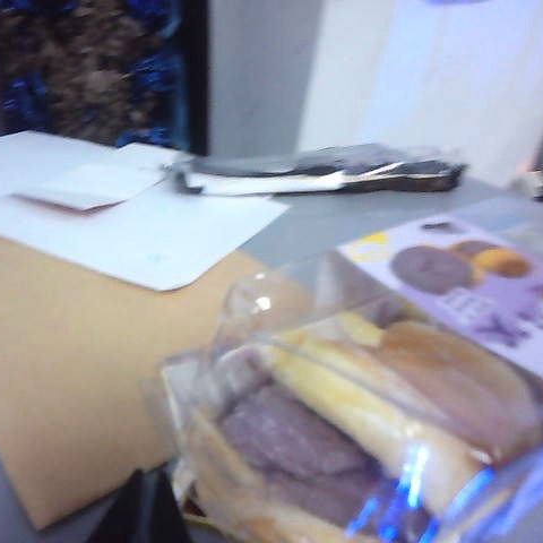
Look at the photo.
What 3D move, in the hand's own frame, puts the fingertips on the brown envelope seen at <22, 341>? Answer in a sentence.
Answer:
Move the gripper 0.057 m left, 0.034 m down and 0.087 m forward.
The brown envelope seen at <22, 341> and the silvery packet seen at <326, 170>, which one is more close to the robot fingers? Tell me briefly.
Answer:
It's the brown envelope that's closer.
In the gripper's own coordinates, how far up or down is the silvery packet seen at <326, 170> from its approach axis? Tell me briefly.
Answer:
Go 0.031 m down.
